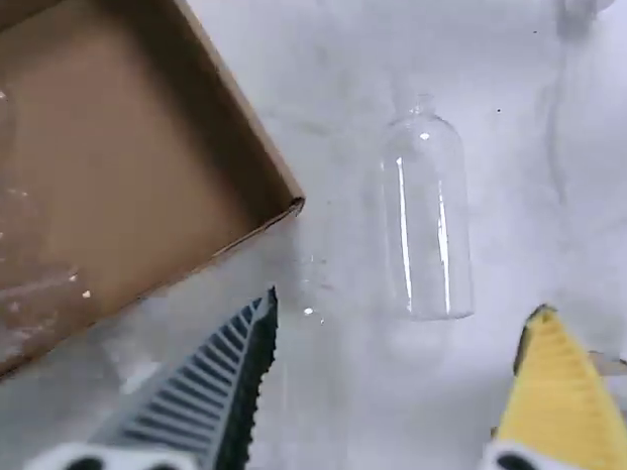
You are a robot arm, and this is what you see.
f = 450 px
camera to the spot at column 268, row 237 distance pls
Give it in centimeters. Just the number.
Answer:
24.5
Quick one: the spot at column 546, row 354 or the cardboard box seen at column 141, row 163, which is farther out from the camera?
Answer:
cardboard box seen at column 141, row 163
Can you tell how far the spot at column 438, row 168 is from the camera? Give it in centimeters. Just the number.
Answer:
25.7
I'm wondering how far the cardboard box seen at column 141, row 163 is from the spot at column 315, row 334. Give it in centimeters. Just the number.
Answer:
13.0
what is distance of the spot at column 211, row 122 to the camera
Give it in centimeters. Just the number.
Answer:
24.9
